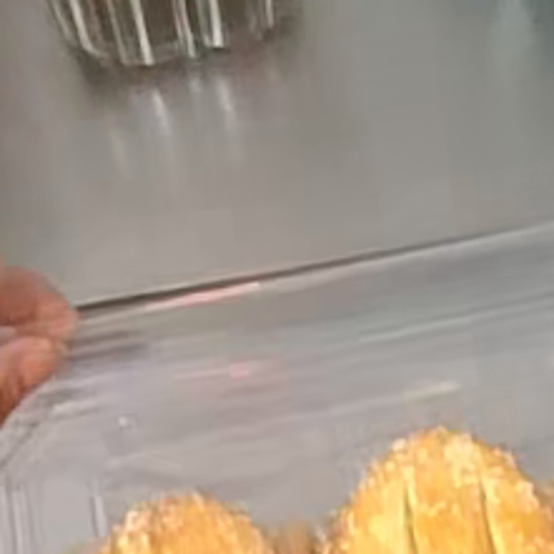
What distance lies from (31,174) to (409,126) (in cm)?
21.1

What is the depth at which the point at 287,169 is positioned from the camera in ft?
2.469

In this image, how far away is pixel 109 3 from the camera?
0.665 meters

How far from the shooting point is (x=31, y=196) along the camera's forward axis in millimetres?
756

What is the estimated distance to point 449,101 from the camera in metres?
0.828

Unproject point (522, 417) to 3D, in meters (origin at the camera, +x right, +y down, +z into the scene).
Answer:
(0.078, 0.044, 0.461)

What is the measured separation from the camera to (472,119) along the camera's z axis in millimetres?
835

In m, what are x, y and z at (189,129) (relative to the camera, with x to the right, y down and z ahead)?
(-0.043, -0.074, 0.738)

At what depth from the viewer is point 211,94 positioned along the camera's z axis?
0.726 m

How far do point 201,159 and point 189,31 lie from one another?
8.8cm

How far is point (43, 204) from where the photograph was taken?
0.759 metres

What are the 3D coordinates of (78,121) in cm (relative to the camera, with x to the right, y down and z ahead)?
(-9.9, -7.8, 74.7)

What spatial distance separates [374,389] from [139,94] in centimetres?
28.7

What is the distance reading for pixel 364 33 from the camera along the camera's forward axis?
0.803m

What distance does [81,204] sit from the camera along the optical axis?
29.95 inches
